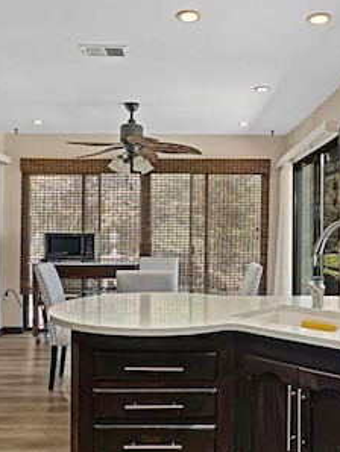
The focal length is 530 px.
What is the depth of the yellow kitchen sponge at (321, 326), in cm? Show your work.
Endpoints: (300, 322), (337, 328)
Real size ≈ 15.8 cm
Size in the image = √((337 - 300)² + (328 - 322)²) = 37 px
Depth = focal length × real size / size in the image = 530 × 15.8 / 37 = 226.3 cm
